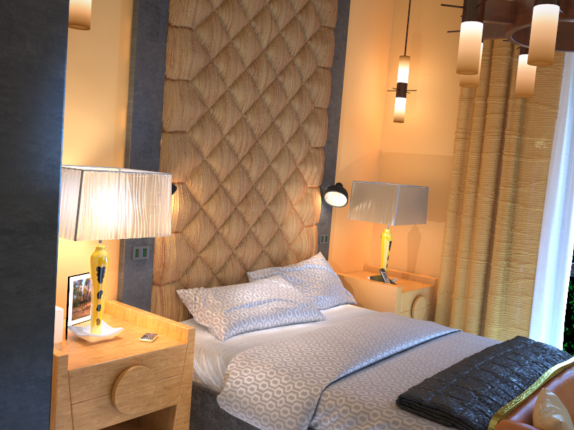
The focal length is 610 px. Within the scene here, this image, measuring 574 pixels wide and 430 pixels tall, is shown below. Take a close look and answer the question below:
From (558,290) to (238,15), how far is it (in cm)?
289

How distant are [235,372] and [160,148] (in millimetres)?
1331

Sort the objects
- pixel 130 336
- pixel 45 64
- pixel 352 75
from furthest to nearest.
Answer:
pixel 352 75, pixel 130 336, pixel 45 64

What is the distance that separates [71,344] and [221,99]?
1.70m

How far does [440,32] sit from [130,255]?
3.12 m

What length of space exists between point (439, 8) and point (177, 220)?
2892mm

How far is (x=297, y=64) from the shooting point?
13.9 feet

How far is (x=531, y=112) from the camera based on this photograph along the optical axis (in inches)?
170

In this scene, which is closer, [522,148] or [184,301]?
[184,301]

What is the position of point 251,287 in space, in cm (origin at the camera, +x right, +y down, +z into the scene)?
(-22, 45, 380)

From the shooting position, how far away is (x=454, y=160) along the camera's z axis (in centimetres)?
465

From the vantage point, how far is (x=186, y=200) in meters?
3.60

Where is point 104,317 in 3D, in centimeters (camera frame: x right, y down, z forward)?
(-97, 54, 328)

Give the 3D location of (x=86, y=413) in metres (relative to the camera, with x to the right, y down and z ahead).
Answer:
(-0.83, 0.82, 2.55)

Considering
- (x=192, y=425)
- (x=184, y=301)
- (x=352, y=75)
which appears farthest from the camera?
(x=352, y=75)

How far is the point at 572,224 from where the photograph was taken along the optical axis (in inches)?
166

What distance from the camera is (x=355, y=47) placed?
487cm

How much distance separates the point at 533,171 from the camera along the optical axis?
4.31 meters

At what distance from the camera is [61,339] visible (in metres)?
2.81

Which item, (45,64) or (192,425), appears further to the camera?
(192,425)

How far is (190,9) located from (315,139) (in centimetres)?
139

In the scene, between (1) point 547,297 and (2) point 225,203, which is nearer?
(2) point 225,203

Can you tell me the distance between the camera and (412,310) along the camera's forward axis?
4622 millimetres
